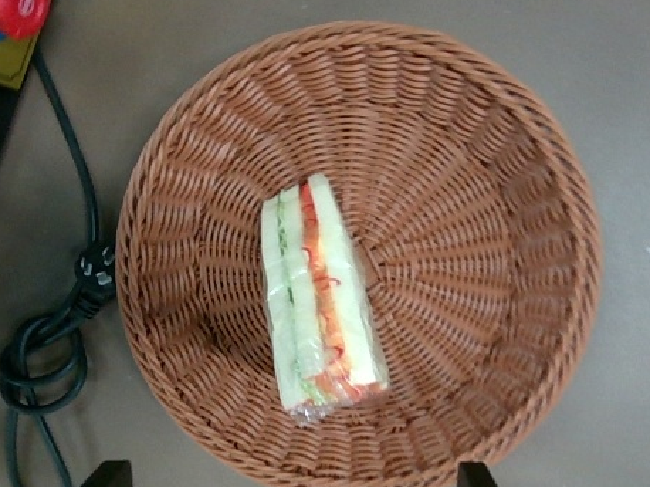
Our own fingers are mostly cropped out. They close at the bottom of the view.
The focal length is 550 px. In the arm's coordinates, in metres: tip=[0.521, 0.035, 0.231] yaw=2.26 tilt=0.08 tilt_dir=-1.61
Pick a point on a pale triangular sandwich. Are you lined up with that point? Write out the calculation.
Pale triangular sandwich: pixel (318, 300)
Spot straight below the gripper: (327, 376)
Offset right in the image ≈ -0.005 m
Offset up in the image ≈ 0.034 m
Image right, in the arm's axes = (cos(yaw), sin(yaw)) = (cos(2.26), sin(2.26)) = (-0.636, 0.772)
Image up, in the arm's axes = (-sin(yaw), cos(yaw)) = (-0.772, -0.636)
Move = offset right × image right + offset up × image up = -0.005 × (-0.636, 0.772) + 0.034 × (-0.772, -0.636) = (-0.023, -0.025) m
Target = tip + move = (0.521, 0.035) + (-0.023, -0.025) = (0.498, 0.010) m
Length of the move = √((-0.023)² + (-0.025)²) = 0.034 m
Lined up (within 0.02 m)? 0.034 ≥ 0.02, so no
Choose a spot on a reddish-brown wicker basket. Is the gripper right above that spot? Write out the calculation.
Reddish-brown wicker basket: pixel (478, 129)
Spot straight below the gripper: (327, 376)
Offset right in the image ≈ 0.089 m
Offset up in the image ≈ 0.131 m
Image right, in the arm's axes = (cos(yaw), sin(yaw)) = (cos(2.26), sin(2.26)) = (-0.636, 0.772)
Image up, in the arm's axes = (-sin(yaw), cos(yaw)) = (-0.772, -0.636)
Move = offset right × image right + offset up × image up = 0.089 × (-0.636, 0.772) + 0.131 × (-0.772, -0.636) = (-0.158, -0.015) m
Target = tip + move = (0.521, 0.035) + (-0.158, -0.015) = (0.363, 0.020) m
Length of the move = √((-0.158)² + (-0.015)²) = 0.159 m
Lined up (within 0.02 m)? 0.159 ≥ 0.02, so no
